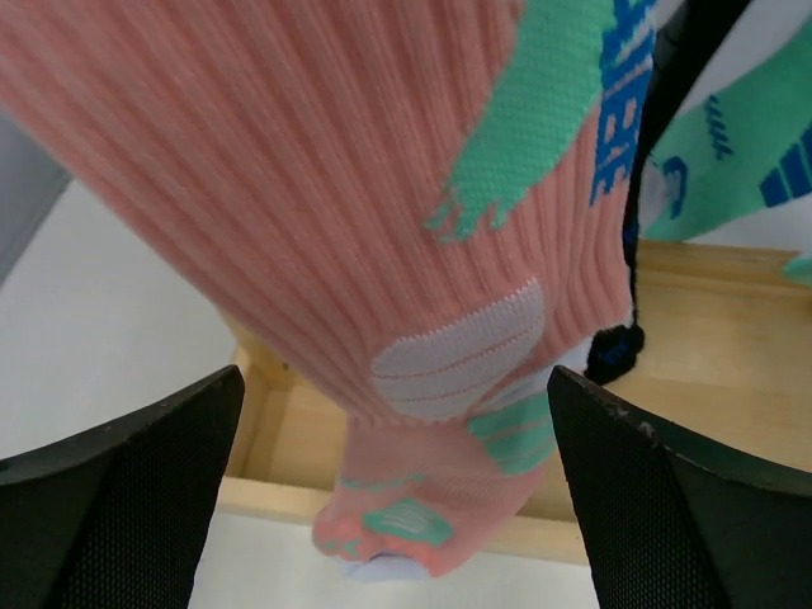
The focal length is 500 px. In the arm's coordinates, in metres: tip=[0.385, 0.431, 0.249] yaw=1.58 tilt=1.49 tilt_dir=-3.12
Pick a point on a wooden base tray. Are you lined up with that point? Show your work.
Wooden base tray: at (723, 368)
Where the gripper would land, going straight down: (419, 531)
Gap right in the image ≈ 0.238 m
Gap up in the image ≈ 0.114 m
Image right, in the arm's axes = (cos(yaw), sin(yaw)) = (cos(1.58), sin(1.58)) = (-0.009, 1.000)
Image up, in the arm's axes = (-sin(yaw), cos(yaw)) = (-1.000, -0.009)
Move = gap right · image right + gap up · image up = 0.238 · (-0.009, 1.000) + 0.114 · (-1.000, -0.009) = (-0.116, 0.237) m
New position = tip + move = (0.385, 0.431) + (-0.116, 0.237) = (0.269, 0.668) m
Length of the move = √((-0.116)² + 0.237²) = 0.264 m
Lined up (within 0.02 m)? 0.264 ≥ 0.02, so no
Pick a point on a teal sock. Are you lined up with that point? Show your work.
Teal sock: at (733, 157)
Where the gripper would land, going straight down: (419, 531)
Gap right in the image ≈ 0.216 m
Gap up in the image ≈ 0.200 m
Image right, in the arm's axes = (cos(yaw), sin(yaw)) = (cos(1.58), sin(1.58)) = (-0.009, 1.000)
Image up, in the arm's axes = (-sin(yaw), cos(yaw)) = (-1.000, -0.009)
Move = gap right · image right + gap up · image up = 0.216 · (-0.009, 1.000) + 0.200 · (-1.000, -0.009) = (-0.202, 0.214) m
New position = tip + move = (0.385, 0.431) + (-0.202, 0.214) = (0.183, 0.645) m
Length of the move = √((-0.202)² + 0.214²) = 0.294 m
Lined up (within 0.02 m)? 0.294 ≥ 0.02, so no
